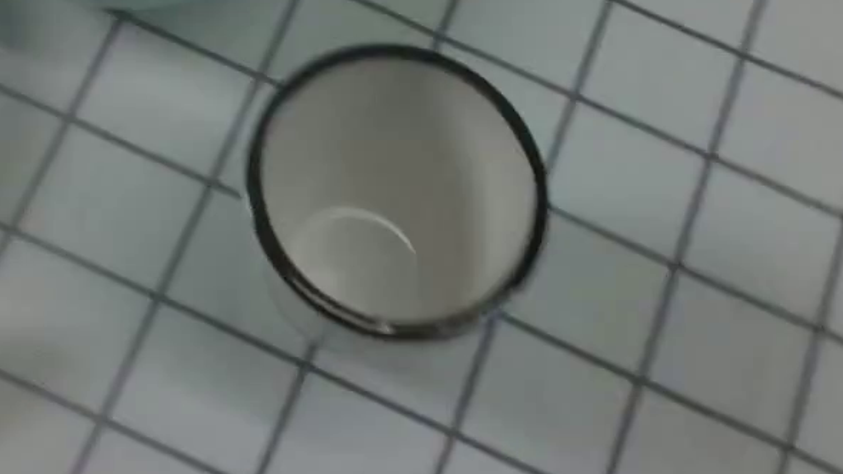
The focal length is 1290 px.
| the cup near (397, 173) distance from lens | 36.9 centimetres. |
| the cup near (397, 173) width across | 7.6 centimetres. |
